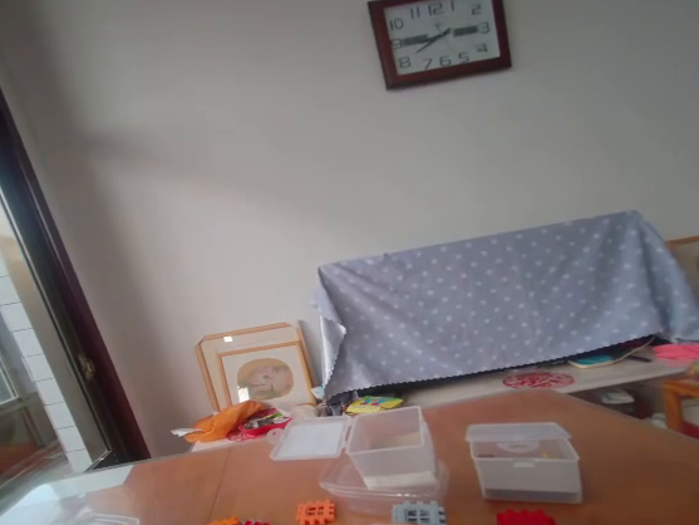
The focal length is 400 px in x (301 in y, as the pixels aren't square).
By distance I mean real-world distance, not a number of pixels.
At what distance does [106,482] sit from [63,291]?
1023mm

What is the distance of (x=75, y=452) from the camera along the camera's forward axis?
142.8cm

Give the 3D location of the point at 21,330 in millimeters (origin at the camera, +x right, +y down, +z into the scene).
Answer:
(-1326, 349, 1432)

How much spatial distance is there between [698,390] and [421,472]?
4.934ft

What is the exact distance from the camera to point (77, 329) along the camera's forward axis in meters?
1.397

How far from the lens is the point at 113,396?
1435 millimetres

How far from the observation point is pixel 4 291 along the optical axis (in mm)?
1432

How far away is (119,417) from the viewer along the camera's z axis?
141.6cm

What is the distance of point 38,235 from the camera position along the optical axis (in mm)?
1403

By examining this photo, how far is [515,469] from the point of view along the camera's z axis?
47.3 centimetres

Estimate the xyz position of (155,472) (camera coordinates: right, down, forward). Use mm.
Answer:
(-415, 591, 709)

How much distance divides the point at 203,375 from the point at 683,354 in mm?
1929

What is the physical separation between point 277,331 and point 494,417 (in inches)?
43.29

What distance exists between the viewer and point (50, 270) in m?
1.395

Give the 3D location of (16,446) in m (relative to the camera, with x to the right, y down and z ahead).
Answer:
(-1.563, 1.122, 1.502)

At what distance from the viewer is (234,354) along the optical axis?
5.520 ft

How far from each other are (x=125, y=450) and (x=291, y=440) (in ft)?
4.489
